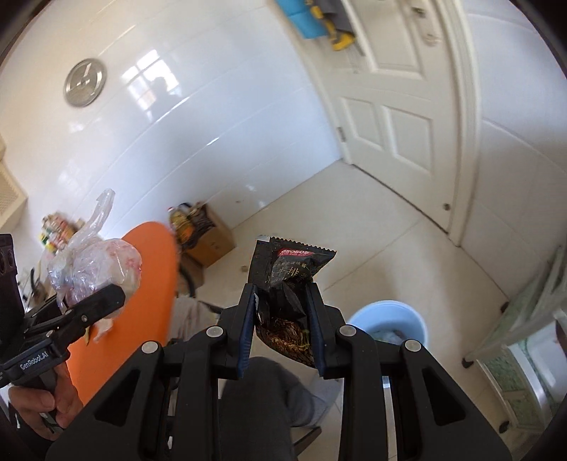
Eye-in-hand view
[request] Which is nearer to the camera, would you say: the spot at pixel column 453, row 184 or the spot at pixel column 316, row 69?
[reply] spot at pixel column 453, row 184
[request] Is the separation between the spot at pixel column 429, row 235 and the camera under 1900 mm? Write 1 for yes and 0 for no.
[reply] 1
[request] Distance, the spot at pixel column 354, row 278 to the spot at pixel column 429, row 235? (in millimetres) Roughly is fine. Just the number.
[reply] 414
